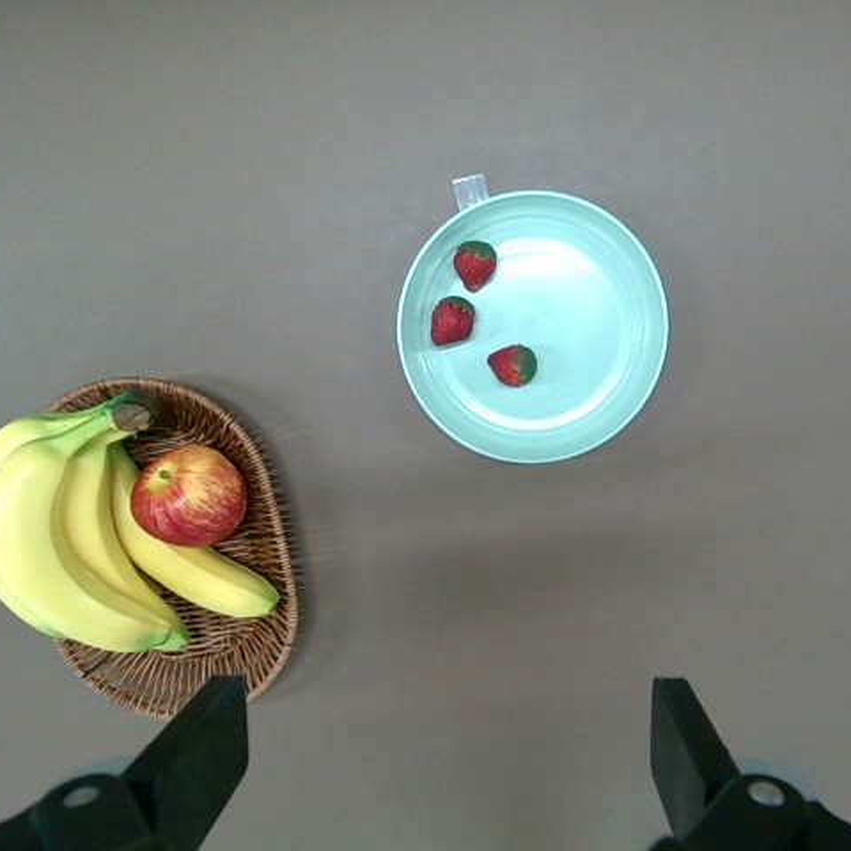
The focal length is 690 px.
1. Determine the physical width of the red apple. I need it in centimeters. Roughly is fine.
8
2. Estimate the plate at [573, 291]'s real width, not how big it looks in the image. I need it in centimeters. Roughly is fine.
20
